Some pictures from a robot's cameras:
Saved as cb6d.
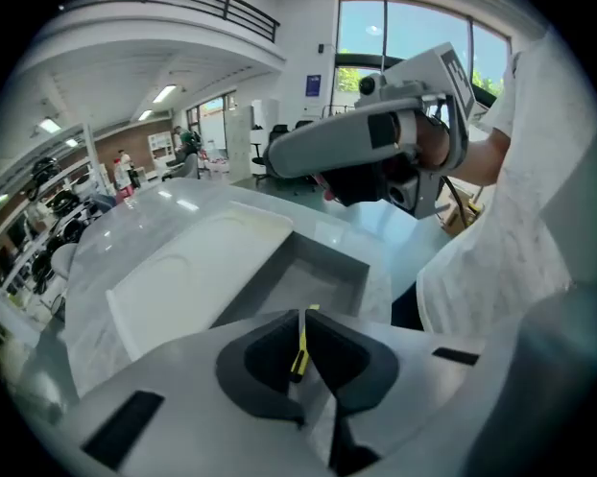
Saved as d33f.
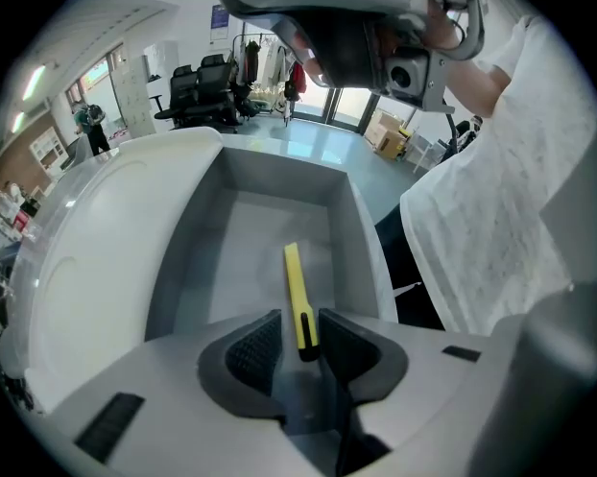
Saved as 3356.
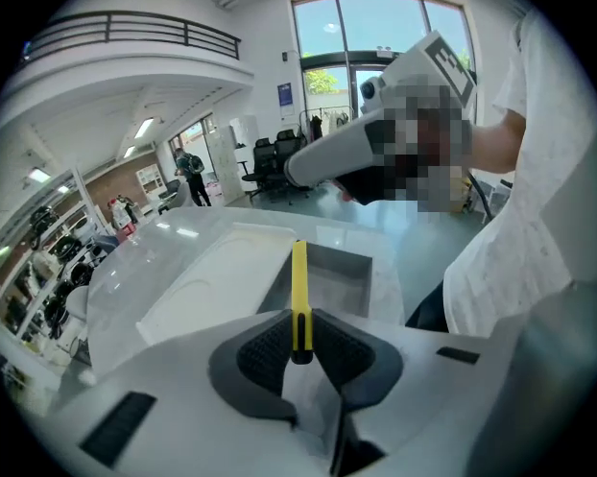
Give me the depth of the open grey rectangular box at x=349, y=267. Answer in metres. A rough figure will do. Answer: About 0.2 m.
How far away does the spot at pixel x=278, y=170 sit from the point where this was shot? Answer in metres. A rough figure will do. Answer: About 2.4 m.
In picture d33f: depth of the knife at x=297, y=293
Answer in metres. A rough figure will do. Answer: About 0.1 m.
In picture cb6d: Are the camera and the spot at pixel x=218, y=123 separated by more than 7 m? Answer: No.
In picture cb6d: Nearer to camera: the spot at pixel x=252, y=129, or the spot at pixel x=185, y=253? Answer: The spot at pixel x=185, y=253.
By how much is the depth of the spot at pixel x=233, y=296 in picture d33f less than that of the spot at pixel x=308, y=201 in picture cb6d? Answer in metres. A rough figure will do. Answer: 2.1 m.
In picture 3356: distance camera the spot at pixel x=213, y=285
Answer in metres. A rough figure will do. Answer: About 0.2 m.
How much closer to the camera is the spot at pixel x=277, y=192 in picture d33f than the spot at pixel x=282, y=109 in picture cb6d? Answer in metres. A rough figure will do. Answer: 2.3 m.
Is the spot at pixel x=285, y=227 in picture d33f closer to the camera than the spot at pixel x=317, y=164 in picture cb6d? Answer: No.
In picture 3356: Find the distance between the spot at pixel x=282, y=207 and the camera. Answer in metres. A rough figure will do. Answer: About 2.4 m.
